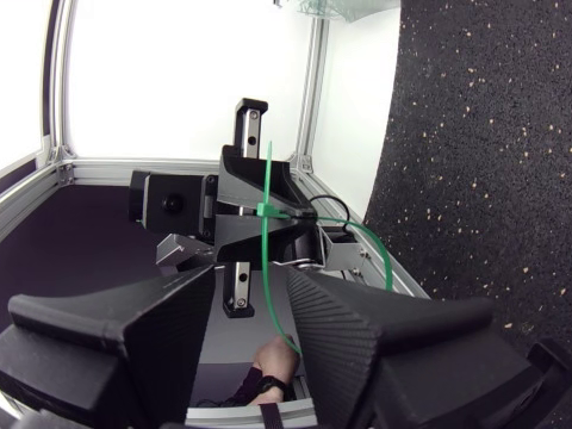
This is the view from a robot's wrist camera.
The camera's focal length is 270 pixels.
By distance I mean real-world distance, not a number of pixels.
1. Work out how far the spot at (160, 87) is from the spot at (56, 36). A rough figure will do. Answer in a sentence.
The vector from the spot at (160, 87) to the spot at (56, 36) has a length of 38 cm.
2. Is distance camera to the spot at (56, 36) smaller than 30 cm? (Y/N)
N
3. What's the camera depth reading for the spot at (160, 87)? A rough figure will do. Answer in a sentence.
Looking through the camera, the spot at (160, 87) is about 63 cm away.
4. What is the direct line distance between the spot at (453, 211) and the spot at (89, 250)? A rough figure will do. Answer in a sentence.
The vector from the spot at (453, 211) to the spot at (89, 250) has a length of 175 cm.
5. Depth-wise, which is further back, the spot at (229, 199) or the spot at (453, 211)? Answer in a sentence.
Checking the spot at (229, 199) against the spot at (453, 211), the farther from the camera turns out to be the spot at (453, 211).
6. How much distance separates the camera from the spot at (254, 94)? A rough figure will do. Answer in a sentence.
The spot at (254, 94) is at a depth of 71 cm.
